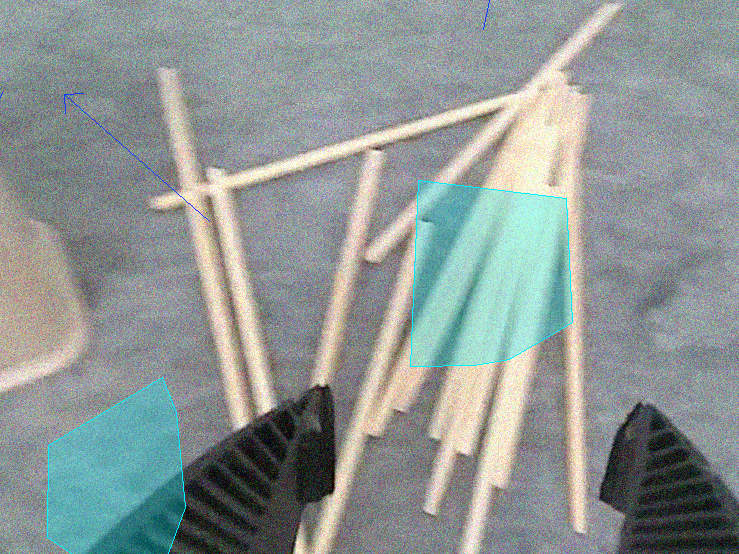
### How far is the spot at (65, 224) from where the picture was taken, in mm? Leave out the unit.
317

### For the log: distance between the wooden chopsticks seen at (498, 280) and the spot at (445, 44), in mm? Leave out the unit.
137

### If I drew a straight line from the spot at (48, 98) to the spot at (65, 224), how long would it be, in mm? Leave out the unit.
68

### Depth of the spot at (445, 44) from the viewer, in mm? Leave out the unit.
374

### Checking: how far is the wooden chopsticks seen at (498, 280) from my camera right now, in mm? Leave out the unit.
318

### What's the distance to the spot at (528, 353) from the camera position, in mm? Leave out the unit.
309

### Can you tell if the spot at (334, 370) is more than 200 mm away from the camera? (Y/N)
Y

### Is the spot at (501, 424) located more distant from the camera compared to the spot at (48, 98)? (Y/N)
N

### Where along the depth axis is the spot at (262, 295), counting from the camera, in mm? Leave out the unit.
311

